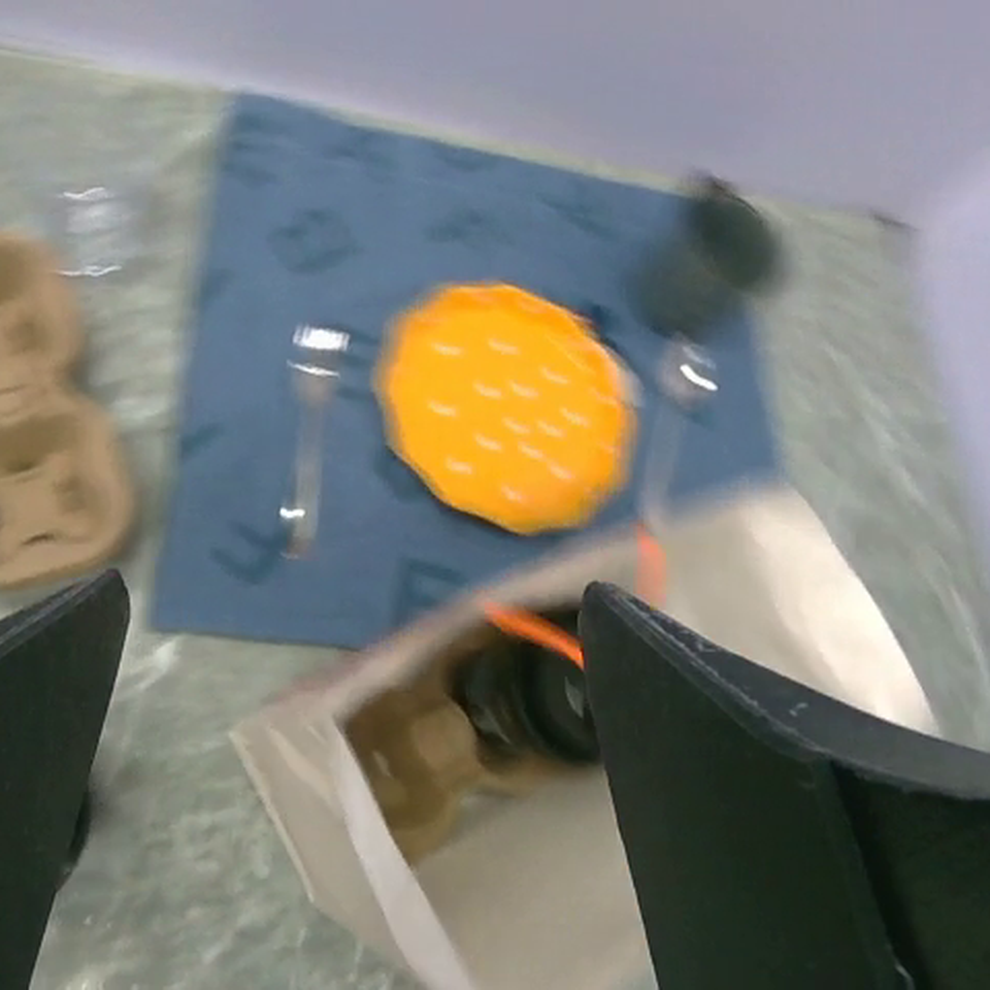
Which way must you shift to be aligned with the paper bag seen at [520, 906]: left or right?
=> Right.
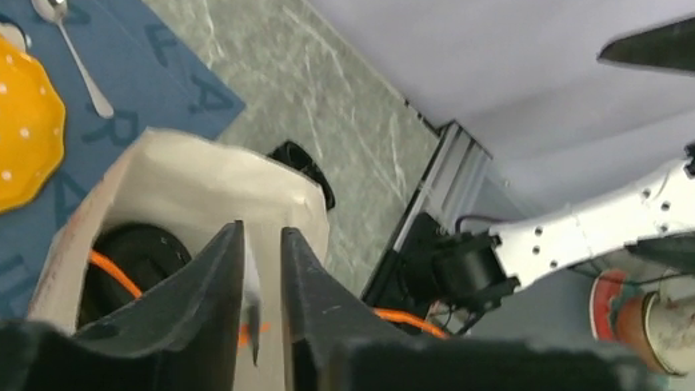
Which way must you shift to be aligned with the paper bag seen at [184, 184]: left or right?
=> Left.
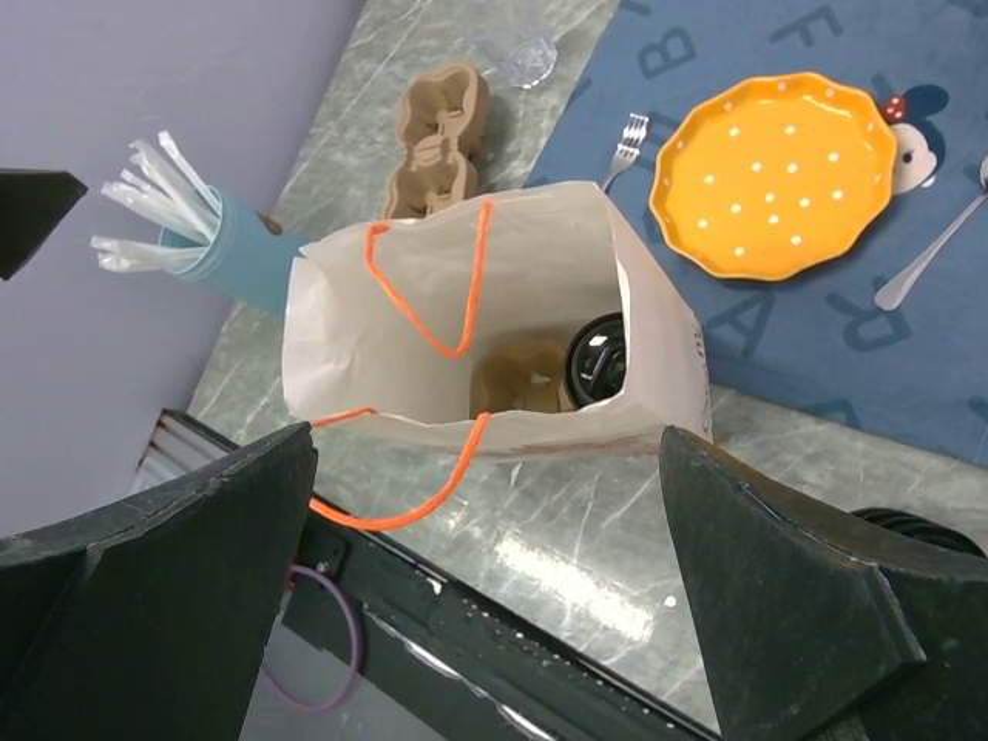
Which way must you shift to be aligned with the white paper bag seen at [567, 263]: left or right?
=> Right.
